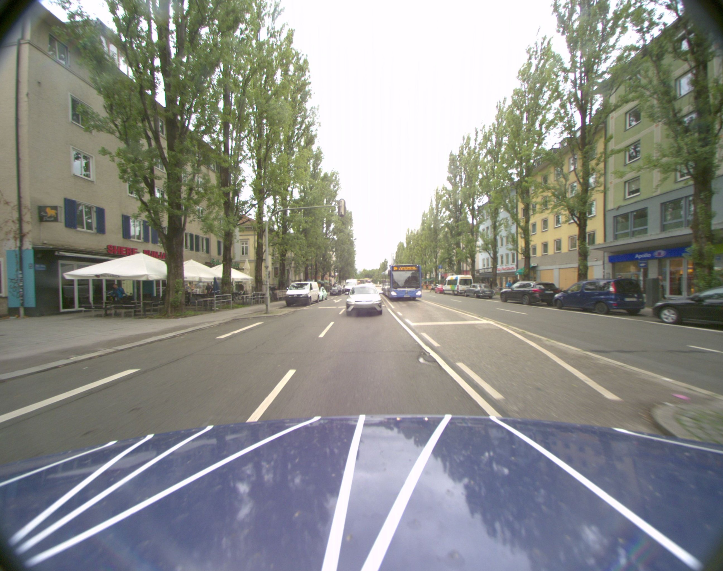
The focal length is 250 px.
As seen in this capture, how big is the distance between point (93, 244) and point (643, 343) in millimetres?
25668

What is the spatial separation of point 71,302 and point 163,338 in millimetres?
12168

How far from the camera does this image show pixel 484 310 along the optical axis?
49.5 feet

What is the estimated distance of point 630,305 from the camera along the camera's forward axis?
1138 cm

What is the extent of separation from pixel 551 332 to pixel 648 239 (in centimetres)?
1797

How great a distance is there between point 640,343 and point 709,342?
193cm

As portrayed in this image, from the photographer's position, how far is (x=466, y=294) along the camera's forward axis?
93.7ft

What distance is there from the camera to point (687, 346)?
6419 mm

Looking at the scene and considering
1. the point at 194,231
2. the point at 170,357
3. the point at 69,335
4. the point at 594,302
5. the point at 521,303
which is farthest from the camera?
the point at 194,231

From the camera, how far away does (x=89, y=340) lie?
8.38 meters

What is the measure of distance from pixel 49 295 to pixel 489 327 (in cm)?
2115

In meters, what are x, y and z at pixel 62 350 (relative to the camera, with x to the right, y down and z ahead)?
(-8.34, 1.73, 7.06)

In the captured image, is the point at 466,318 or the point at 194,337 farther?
the point at 466,318

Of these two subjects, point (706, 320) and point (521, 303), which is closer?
point (706, 320)

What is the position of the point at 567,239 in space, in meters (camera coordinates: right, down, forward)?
(22.78, -5.39, 28.22)

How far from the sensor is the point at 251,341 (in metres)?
7.79

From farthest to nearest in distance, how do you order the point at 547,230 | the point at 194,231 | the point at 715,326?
the point at 547,230 → the point at 194,231 → the point at 715,326

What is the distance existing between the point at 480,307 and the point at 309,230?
21326mm

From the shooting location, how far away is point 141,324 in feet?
37.0

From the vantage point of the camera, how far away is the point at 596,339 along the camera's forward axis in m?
7.32

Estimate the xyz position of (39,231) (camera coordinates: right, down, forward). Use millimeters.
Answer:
(-16447, -2872, 12909)

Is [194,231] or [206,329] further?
[194,231]

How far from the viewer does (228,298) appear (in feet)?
59.3
